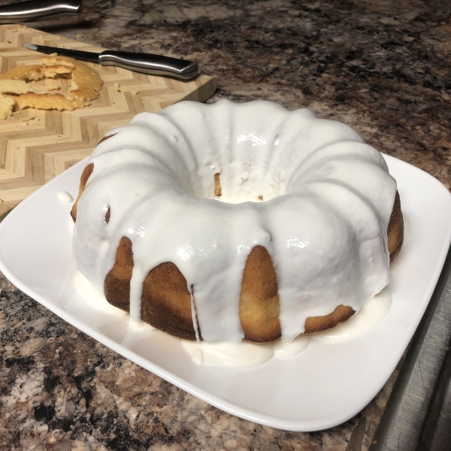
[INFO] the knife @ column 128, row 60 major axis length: 20.2 cm.
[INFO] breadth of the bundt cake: 23.0 cm.
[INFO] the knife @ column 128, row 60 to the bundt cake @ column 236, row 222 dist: 42.7 cm.
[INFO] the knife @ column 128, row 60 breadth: 1.8 cm.
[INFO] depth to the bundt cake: 49.5 cm.
